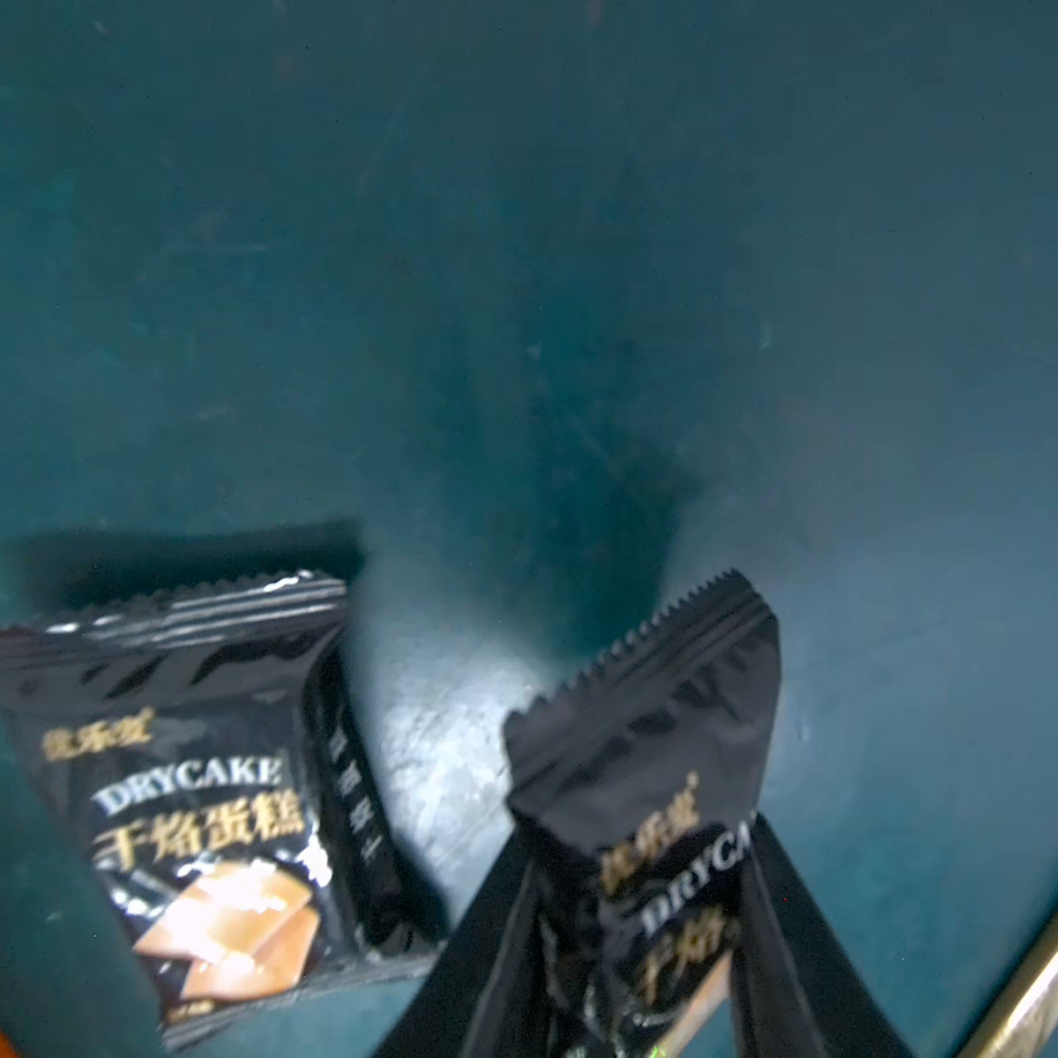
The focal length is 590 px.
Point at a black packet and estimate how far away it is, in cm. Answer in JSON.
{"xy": [172, 707], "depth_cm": 9.2}
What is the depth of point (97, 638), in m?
0.09
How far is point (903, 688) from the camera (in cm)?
13.2
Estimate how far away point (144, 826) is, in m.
0.10
